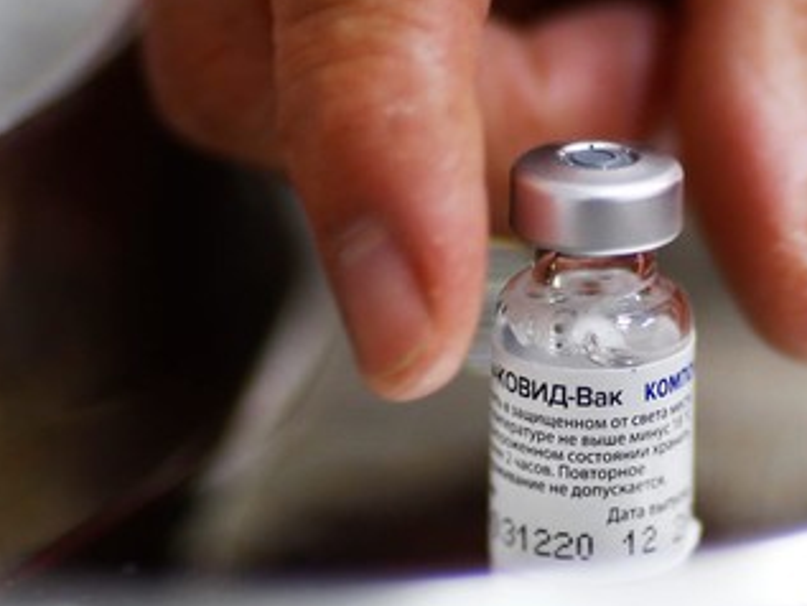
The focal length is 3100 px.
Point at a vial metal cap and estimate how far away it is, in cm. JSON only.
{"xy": [596, 197], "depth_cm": 23.6}
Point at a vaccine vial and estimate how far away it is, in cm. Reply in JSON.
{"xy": [594, 370], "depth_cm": 23.5}
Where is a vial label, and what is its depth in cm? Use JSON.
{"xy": [594, 467], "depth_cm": 23.6}
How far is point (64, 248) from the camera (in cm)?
27.0
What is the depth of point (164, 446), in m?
0.283
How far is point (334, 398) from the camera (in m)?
0.301
